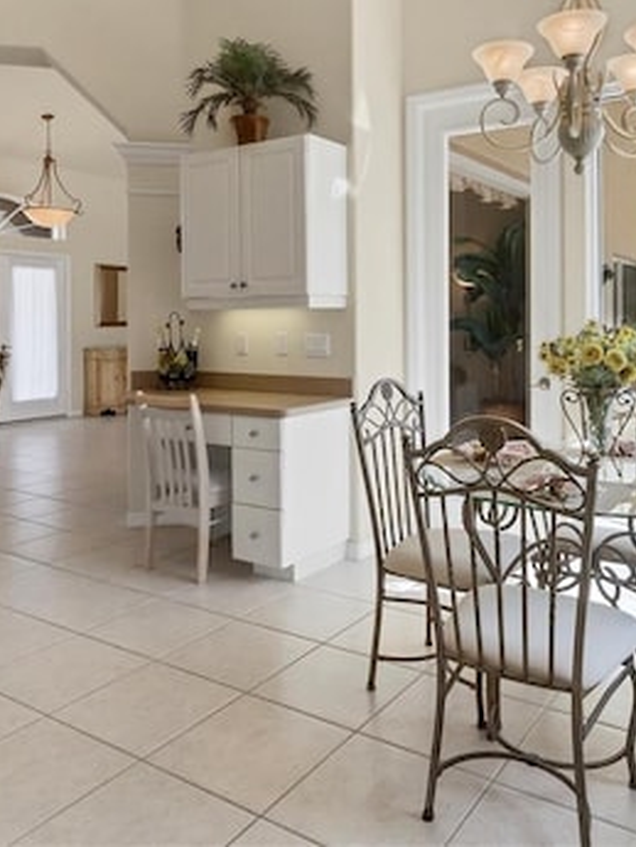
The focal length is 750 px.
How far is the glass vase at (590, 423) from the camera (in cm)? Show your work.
Edge pixels: (561, 409), (633, 409)
Real size ≈ 24.1 cm
Apparent size = 633 − 561 = 72 px
Depth = focal length × real size ÷ apparent size = 750 × 24.1 ÷ 72 = 251.0 cm
